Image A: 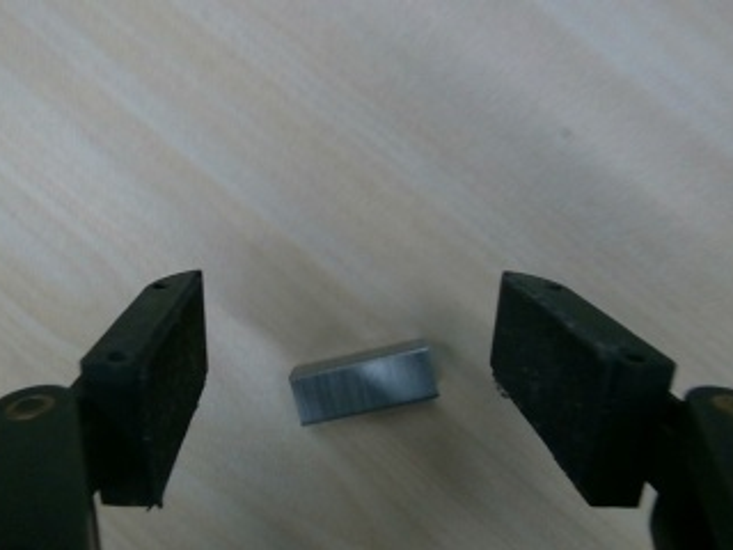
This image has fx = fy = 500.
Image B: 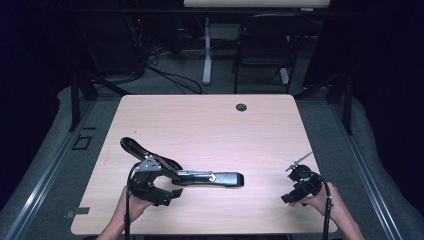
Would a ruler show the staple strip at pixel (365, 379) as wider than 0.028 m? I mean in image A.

No.

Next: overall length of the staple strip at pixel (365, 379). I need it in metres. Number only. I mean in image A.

0.035

